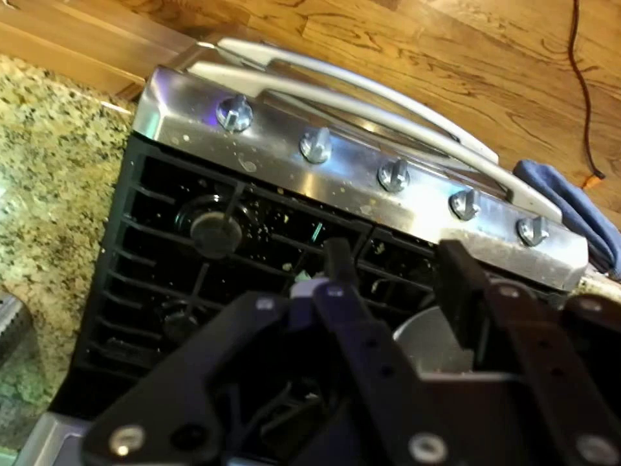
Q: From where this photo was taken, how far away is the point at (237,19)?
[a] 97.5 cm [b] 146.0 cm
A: b
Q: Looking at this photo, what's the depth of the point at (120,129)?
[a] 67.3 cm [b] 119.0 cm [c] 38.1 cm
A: a
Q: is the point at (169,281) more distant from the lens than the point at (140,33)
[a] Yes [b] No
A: b
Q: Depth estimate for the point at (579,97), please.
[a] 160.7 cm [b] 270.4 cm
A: a
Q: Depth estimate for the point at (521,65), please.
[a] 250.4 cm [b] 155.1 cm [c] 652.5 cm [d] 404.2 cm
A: b
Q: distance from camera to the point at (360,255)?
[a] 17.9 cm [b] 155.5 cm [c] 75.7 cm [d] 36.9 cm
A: c
